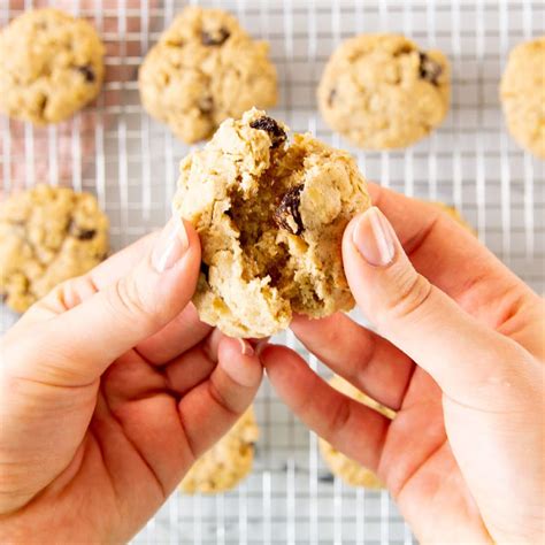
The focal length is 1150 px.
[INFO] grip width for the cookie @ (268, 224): 5.8 centimetres
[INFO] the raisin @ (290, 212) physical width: 0.8 centimetres
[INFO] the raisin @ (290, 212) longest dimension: 1.3 centimetres
